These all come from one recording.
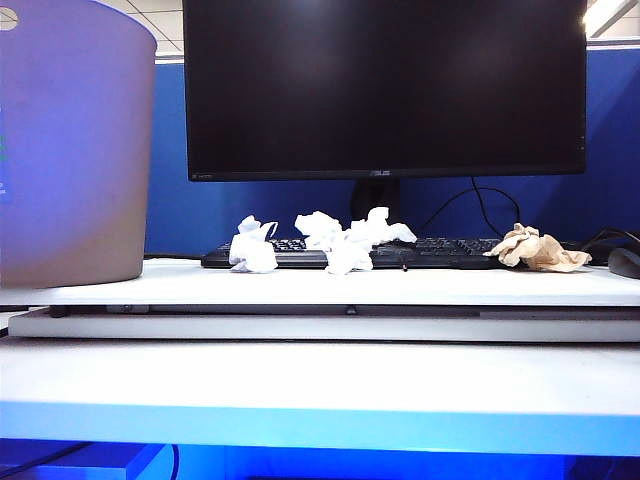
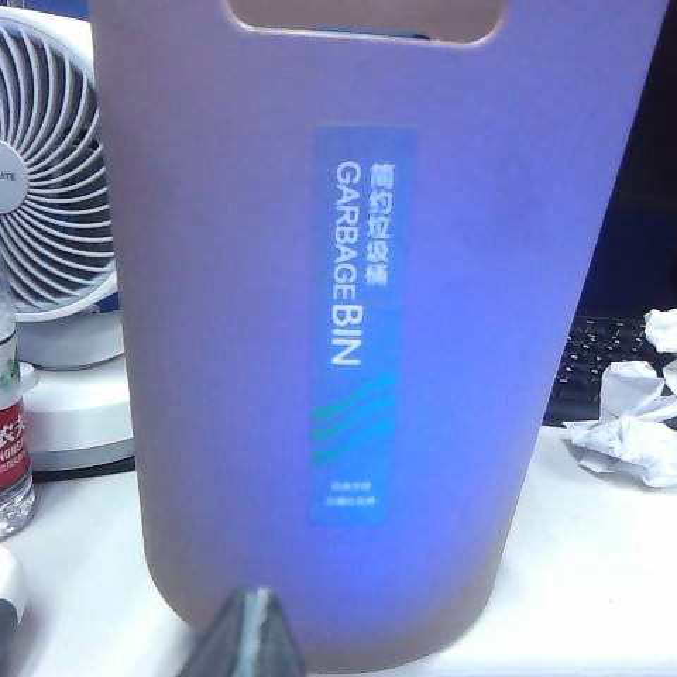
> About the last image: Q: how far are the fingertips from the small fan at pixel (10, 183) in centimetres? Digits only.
37.7
